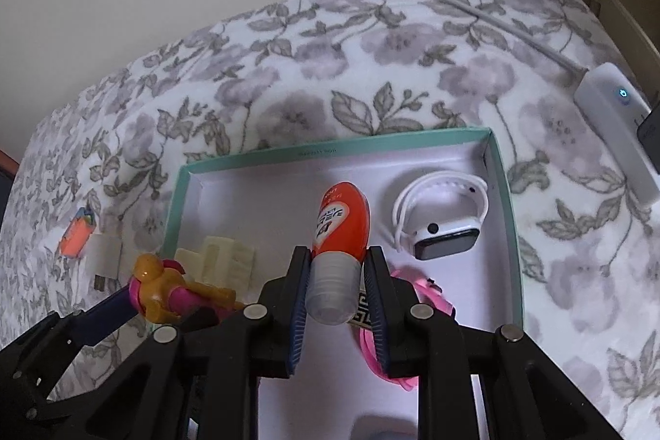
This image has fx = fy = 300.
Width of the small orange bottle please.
About 2.0 centimetres across.
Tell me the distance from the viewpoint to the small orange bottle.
Maybe 11.3 centimetres.
